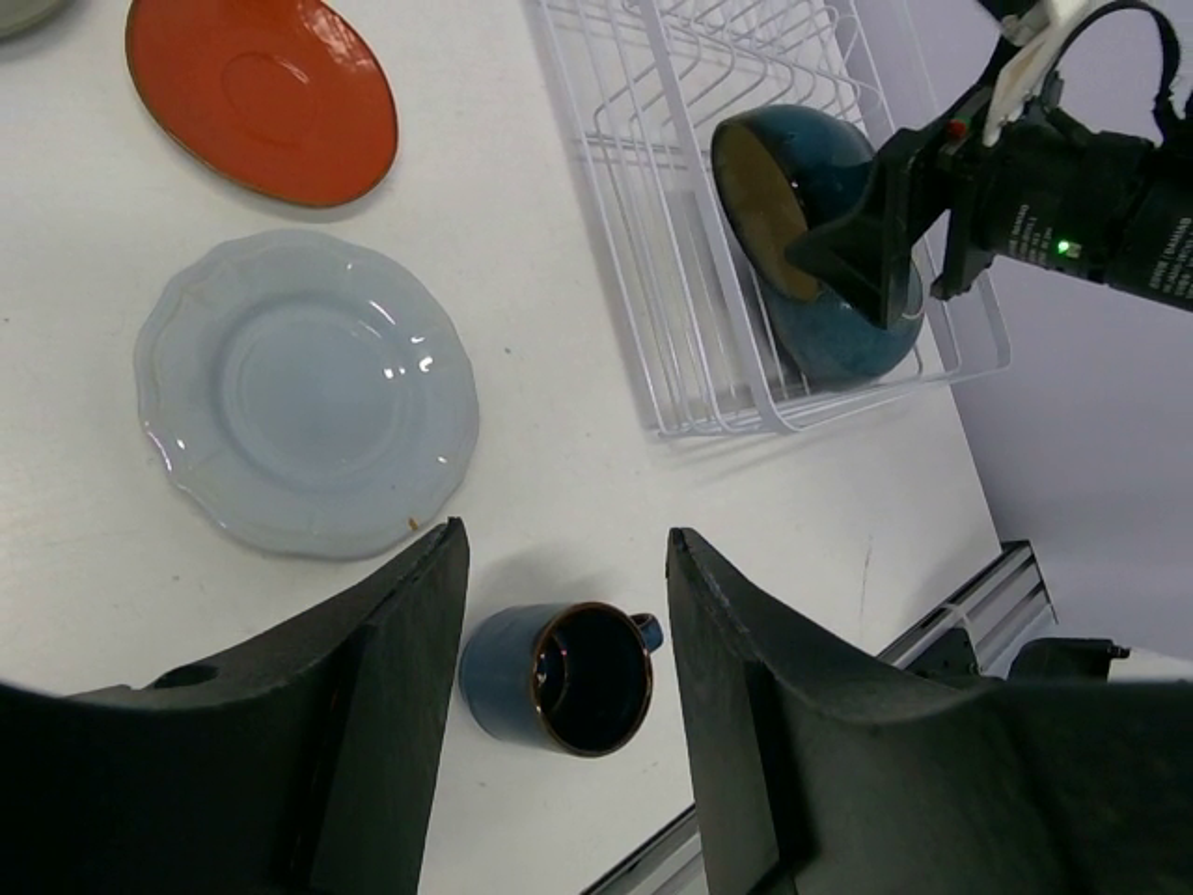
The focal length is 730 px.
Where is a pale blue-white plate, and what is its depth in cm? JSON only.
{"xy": [308, 390], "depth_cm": 33.1}
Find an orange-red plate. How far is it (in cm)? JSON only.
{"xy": [267, 88], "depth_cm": 34.4}
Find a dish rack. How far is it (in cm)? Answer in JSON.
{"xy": [694, 289], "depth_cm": 51.7}
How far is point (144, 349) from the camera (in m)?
0.293
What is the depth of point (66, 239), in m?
0.290
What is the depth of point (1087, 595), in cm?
73.4
